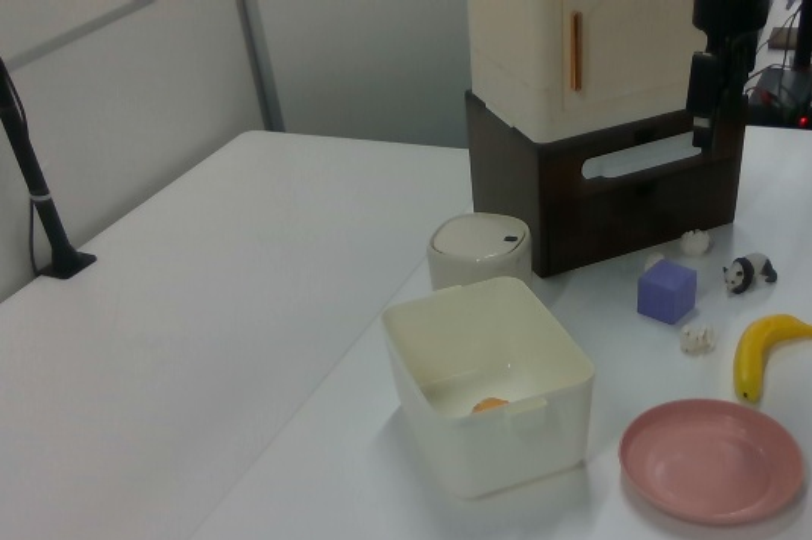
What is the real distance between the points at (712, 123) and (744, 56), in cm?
8.0
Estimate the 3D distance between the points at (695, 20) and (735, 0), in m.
0.048
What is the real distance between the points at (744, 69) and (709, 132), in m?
0.088
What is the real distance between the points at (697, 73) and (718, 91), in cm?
3.9
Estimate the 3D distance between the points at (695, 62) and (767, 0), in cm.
9.3
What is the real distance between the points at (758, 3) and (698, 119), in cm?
12.2
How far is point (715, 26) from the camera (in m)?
0.922
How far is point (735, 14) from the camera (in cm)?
91.0
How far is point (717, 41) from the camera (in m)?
0.929
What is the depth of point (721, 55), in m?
0.931
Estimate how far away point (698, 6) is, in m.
0.930
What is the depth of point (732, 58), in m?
0.948
